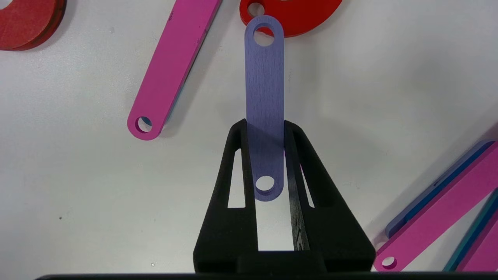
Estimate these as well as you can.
From the image, estimate how long the purple strip at pixel 265,89 really is. No need to be exact.

9 centimeters

Can you estimate how wide the purple strip at pixel 265,89 actually is? No need to be exact.

2 centimeters

Say the depth of the pink strip at pixel 175,66. No need to be exact.

14 centimeters

Q: distance between the pink strip at pixel 175,66 and the red curve at pixel 295,15? No need to be exact.

7 centimeters

